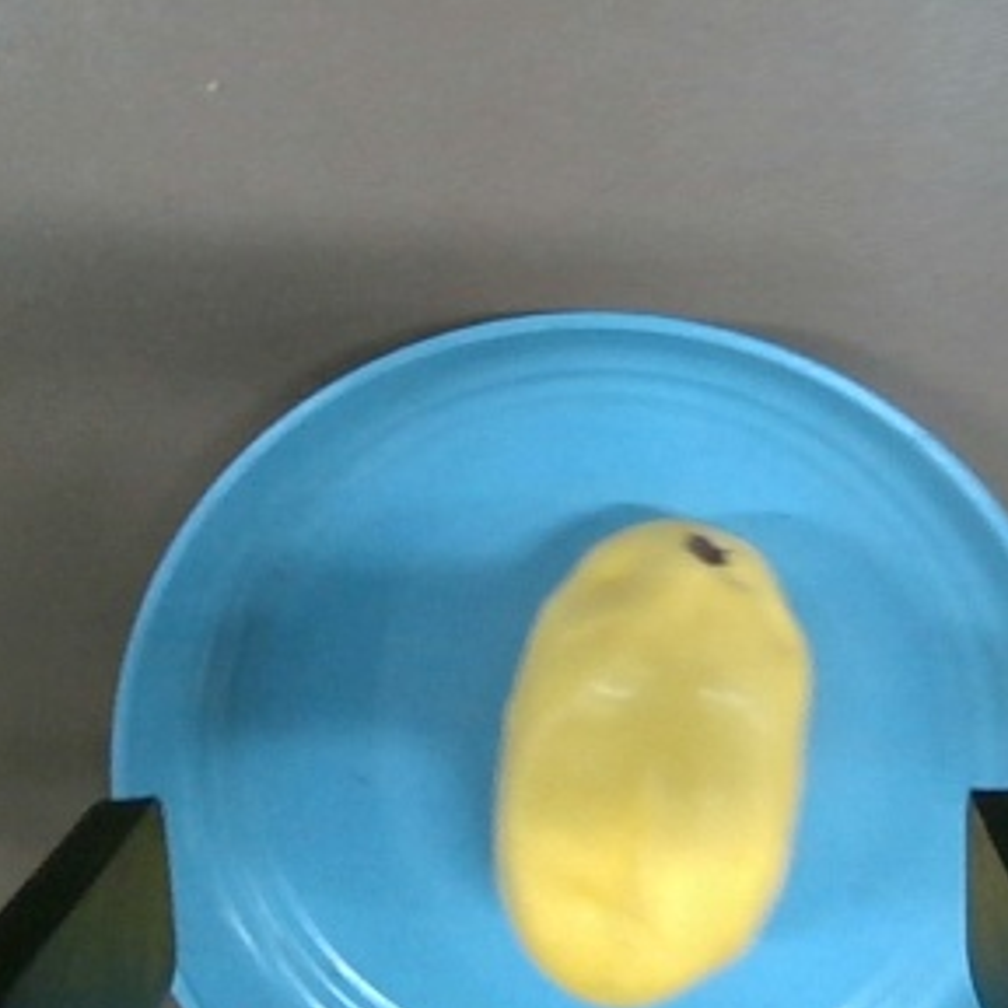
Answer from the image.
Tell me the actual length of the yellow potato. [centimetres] 8.3 cm
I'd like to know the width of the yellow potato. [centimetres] 5.2 cm
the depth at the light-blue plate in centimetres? 28.5 cm
